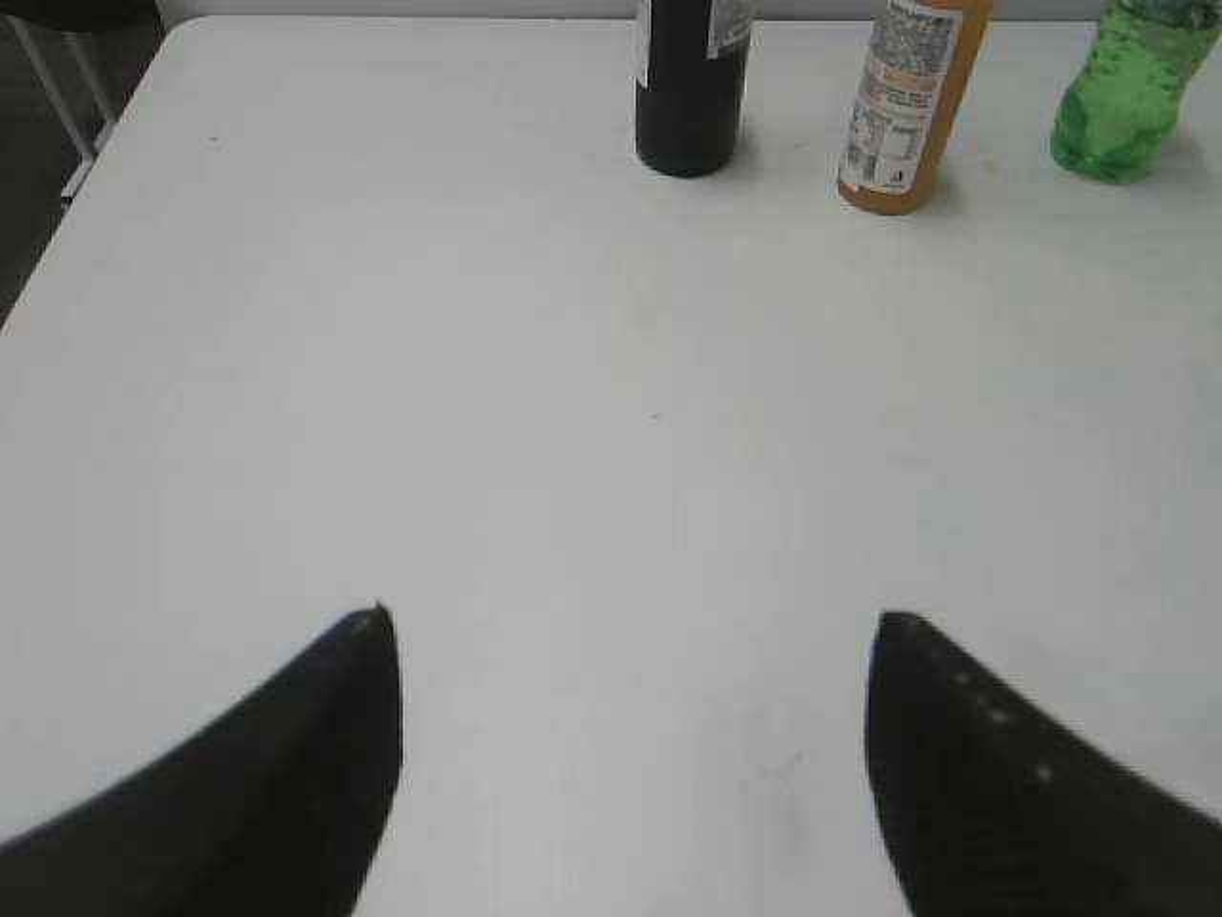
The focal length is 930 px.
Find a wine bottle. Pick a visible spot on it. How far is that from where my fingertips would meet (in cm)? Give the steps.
Where the fingertips would meet: pixel (633, 684), depth ≈ 12.0 cm
Wine bottle: pixel (694, 42), depth ≈ 48.6 cm
Forward = object depth - fingertip depth = 48.6 - 12.0 = 36.6 cm
Right of the fingertips ≈ 3.8 cm
Down from the fingertips ≈ -23.3 cm
Distance = √(forward² + right² + down²) = √(36.6² + 3.8² + (-23.3)²) = 43.6 cm
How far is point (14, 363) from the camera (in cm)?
44.7
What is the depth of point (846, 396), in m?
0.445
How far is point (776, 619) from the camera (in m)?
0.369
